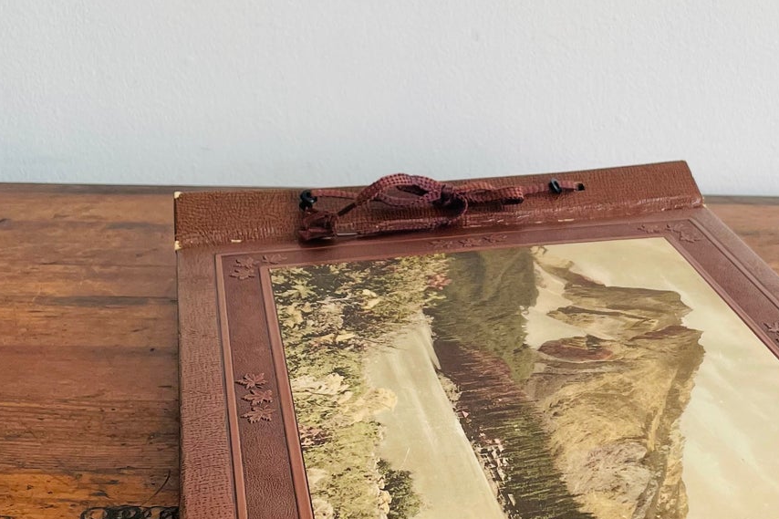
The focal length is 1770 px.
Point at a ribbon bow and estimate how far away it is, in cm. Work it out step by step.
Position in the image: (410, 205)
Endpoints: (304, 219), (582, 184)
Apparent size = √((582 − 304)² + (219 − 184)²) = 280 px
Real size ≈ 13.4 cm
Depth = focal length × real size ÷ apparent size = 1770 × 13.4 ÷ 280 = 84.7 cm
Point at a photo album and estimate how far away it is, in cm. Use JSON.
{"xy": [543, 465], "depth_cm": 63.9}
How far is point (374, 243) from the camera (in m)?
0.828
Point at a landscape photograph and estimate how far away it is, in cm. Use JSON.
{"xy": [546, 410], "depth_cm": 67.6}
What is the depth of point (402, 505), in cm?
61.3
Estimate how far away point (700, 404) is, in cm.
68.5
